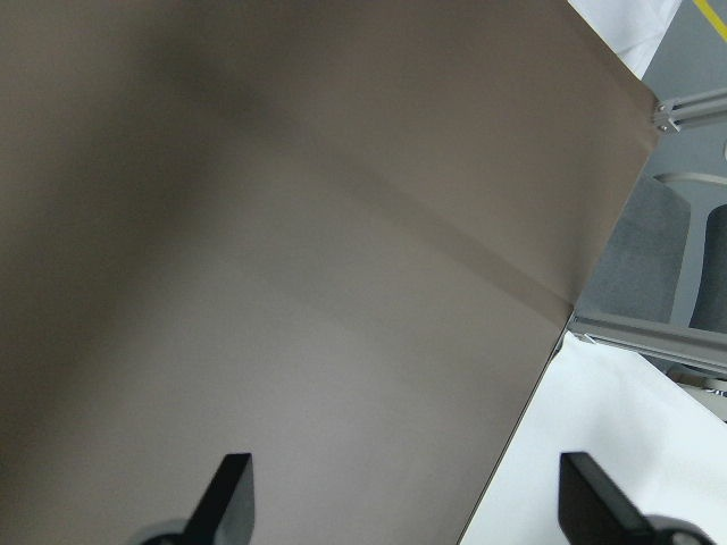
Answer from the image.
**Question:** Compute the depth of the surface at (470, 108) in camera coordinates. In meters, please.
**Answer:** 0.594 m.

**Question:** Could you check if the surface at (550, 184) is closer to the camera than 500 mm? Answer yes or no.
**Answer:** No.

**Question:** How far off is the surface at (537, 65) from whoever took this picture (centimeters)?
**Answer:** 64.1 cm.

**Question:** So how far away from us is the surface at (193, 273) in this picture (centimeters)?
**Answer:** 46.5 cm.

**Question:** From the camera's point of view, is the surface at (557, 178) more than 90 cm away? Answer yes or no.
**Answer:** No.

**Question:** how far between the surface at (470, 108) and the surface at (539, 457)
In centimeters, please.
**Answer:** 45.3 cm.

